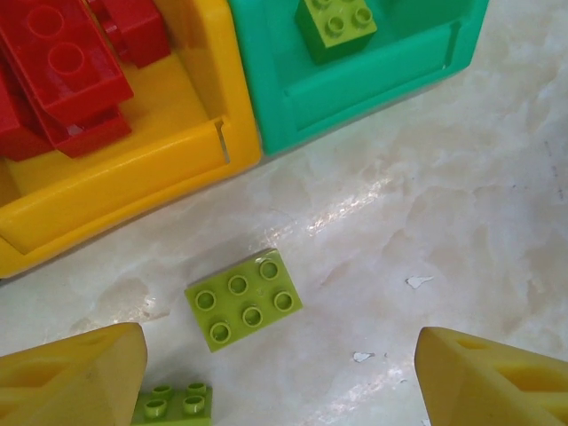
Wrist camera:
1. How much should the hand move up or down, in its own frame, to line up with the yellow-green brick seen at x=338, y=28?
up 3.2 inches
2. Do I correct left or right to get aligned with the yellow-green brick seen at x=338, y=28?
right
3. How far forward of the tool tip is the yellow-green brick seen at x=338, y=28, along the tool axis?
roughly 5.3 inches
